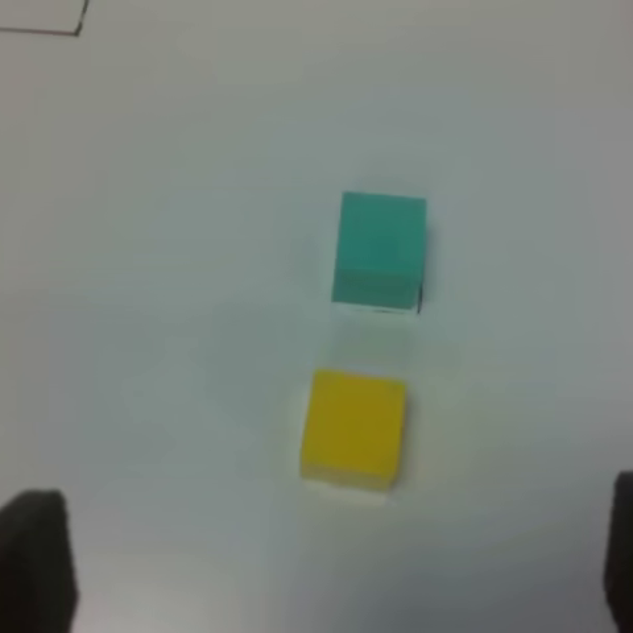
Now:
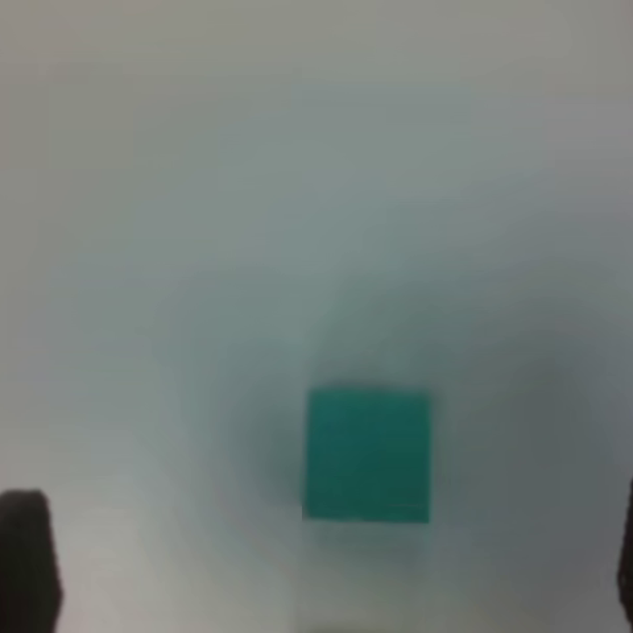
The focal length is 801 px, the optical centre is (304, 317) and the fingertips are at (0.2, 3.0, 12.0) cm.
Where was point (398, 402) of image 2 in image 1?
[404, 204]
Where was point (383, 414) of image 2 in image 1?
[393, 210]
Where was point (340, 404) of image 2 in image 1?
[364, 202]
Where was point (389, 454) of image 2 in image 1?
[396, 236]
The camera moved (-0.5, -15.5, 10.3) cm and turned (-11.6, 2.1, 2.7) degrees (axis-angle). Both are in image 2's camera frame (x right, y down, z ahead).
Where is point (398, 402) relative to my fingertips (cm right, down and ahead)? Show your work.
In image 1: (404, 204)
Lens distortion: small
Without the rotation = (404, 204) rotated by (11.6, -2.1, -2.7) degrees = (369, 28)
Disparity in y = 28 - 402 = -374 px
Pixels from centre = 28 - 317 = -289 px
Depth = (focal length * move down - pixels from centre * move ahead) / disparity = (801 * (-15.5) - (-289) * 10.3) / (-374) = (-12415.5 - (-2976.7)) / (-374) = -9438.8 / (-374) = 25.2 cm
Right of the camera = (x - centre x) * depth / focal length = (398 - 304) * 25.2 / 801 = 3.0 cm
Down from the camera = (y - centre y) * depth / focal length = (402 - 317) * 25.2 / 801 = 2.7 cm
From the fingertips = (right, down, depth) - fingertips = (3.0, 2.7, 25.2) - (0.2, 3.0, 12.0) = (2.8, -0.3, 13.2) cm
Would the fingertips close on that exact spot? no
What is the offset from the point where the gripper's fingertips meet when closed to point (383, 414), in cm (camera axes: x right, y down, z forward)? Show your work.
In image 1: (393, 210)
Lens distortion: small
Without the rotation = (393, 210) rotated by (11.6, -2.1, -2.7) degrees = (358, 35)
Disparity in y = 35 - 414 = -379 px
Pixels from centre = 35 - 317 = -282 px
Depth = (focal length * move down - pixels from centre * move ahead) / disparity = (801 * (-15.5) - (-282) * 10.3) / (-379) = (-12415.5 - (-2904.6)) / (-379) = -9510.9 / (-379) = 25.1 cm
Right of the camera = (x - centre x) * depth / focal length = (383 - 304) * 25.1 / 801 = 2.5 cm
Down from the camera = (y - centre y) * depth / focal length = (414 - 317) * 25.1 / 801 = 3.0 cm
From the fingertips = (right, down, depth) - fingertips = (2.5, 3.0, 25.1) - (0.2, 3.0, 12.0) = (2.3, 0.0, 13.1) cm
Would the fingertips close on that exact spot? no
